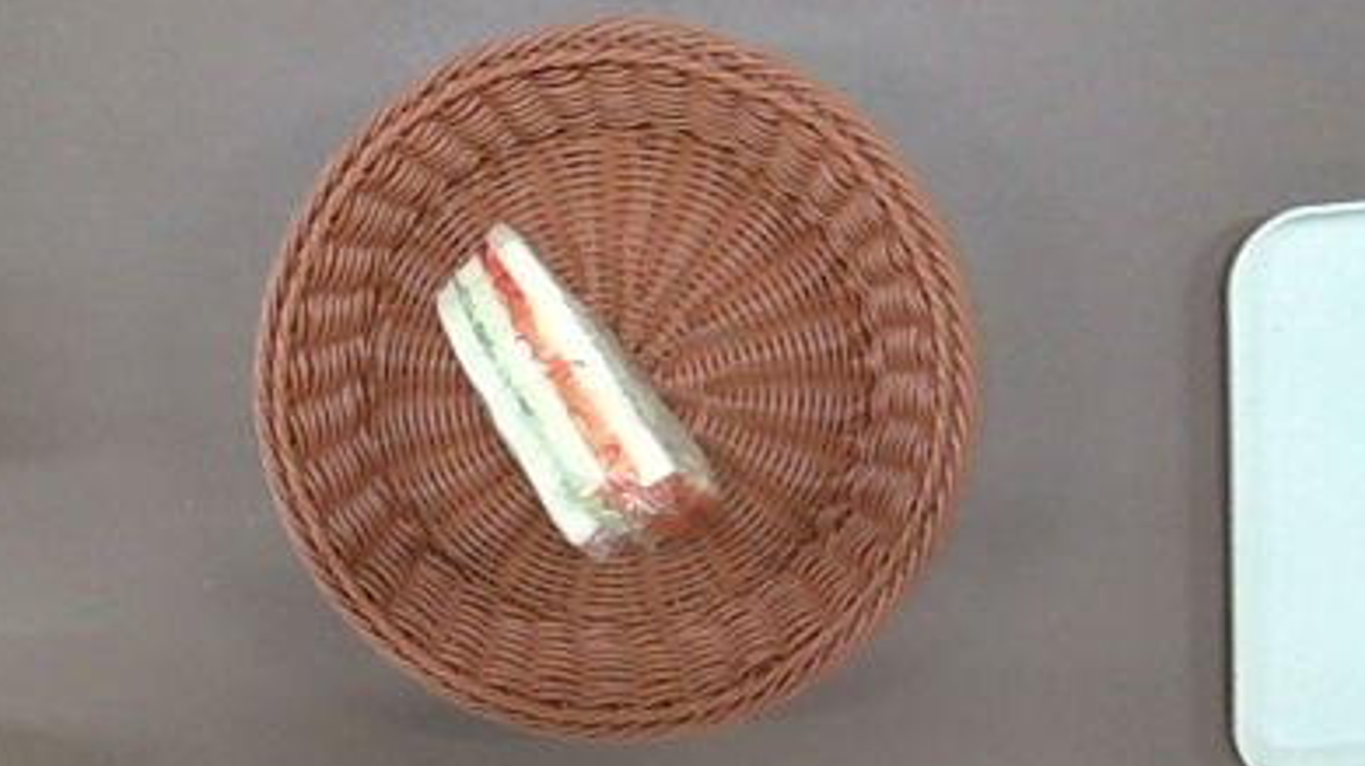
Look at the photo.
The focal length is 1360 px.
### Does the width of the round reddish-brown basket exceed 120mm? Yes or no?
Yes

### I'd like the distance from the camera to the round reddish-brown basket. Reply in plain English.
The distance from the camera to the round reddish-brown basket is 575mm.

